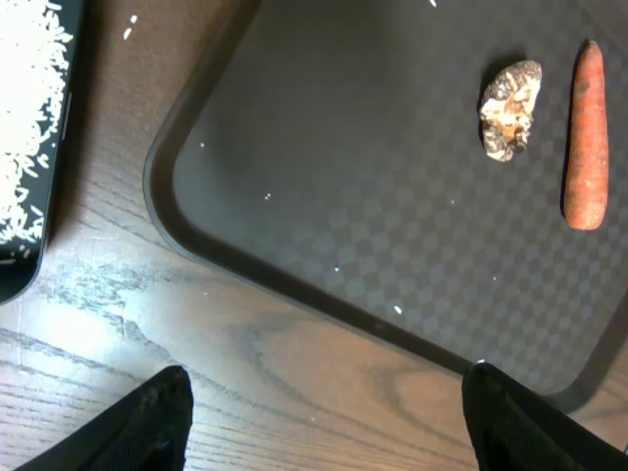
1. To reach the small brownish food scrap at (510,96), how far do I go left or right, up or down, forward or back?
right by 11.9cm, up by 3.3cm, forward by 21.8cm
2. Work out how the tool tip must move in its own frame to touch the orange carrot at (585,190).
right by 19.1cm, down by 3.6cm, forward by 22.8cm
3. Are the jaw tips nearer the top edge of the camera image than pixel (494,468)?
yes
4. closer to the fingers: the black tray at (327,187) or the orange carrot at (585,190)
the black tray
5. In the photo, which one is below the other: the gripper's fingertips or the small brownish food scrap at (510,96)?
the gripper's fingertips
